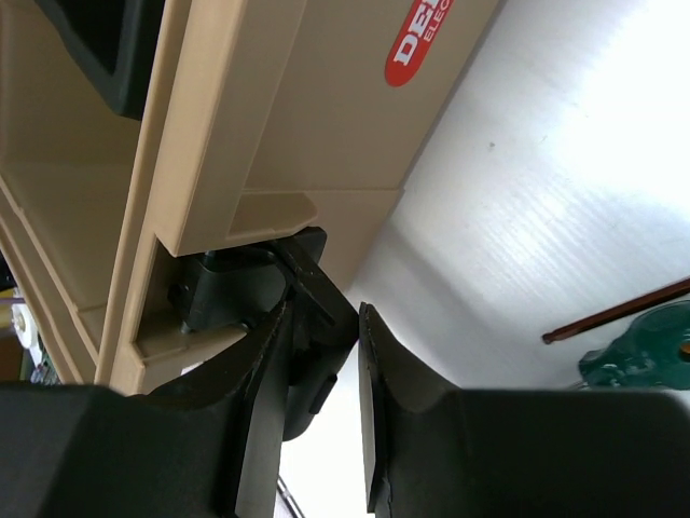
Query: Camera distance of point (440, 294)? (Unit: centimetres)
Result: 26.3 centimetres
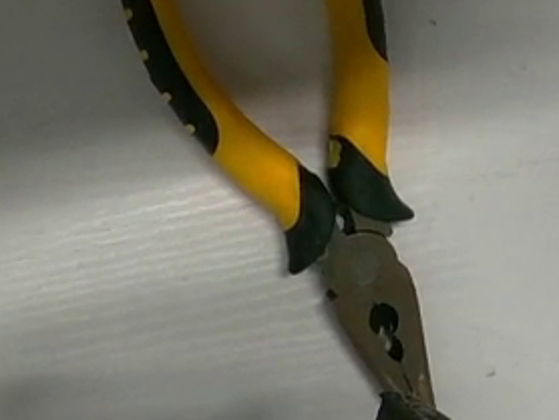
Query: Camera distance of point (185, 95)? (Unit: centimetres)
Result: 18.8 centimetres
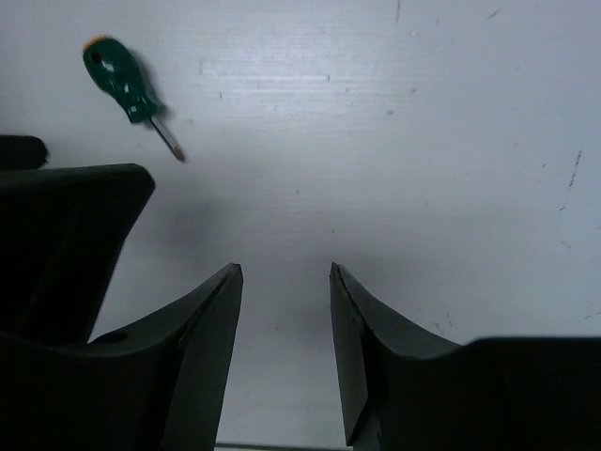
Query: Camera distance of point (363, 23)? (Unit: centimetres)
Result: 25.9 centimetres
